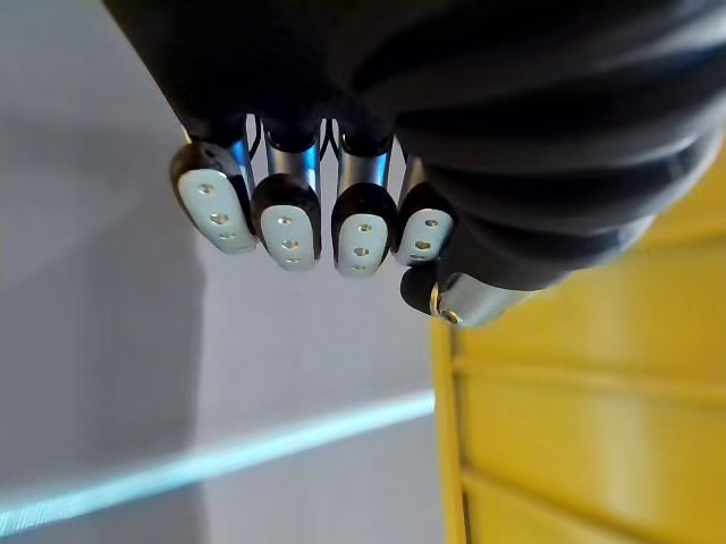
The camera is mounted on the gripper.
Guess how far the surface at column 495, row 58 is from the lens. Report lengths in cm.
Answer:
About 4.9 cm
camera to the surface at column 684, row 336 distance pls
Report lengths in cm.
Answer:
About 14.7 cm
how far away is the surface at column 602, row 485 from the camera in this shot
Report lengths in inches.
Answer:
About 6.4 in
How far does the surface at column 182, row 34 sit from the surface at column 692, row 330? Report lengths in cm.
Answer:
About 20.1 cm
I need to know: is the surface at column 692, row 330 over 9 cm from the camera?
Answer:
Yes
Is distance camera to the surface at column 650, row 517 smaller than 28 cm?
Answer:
Yes
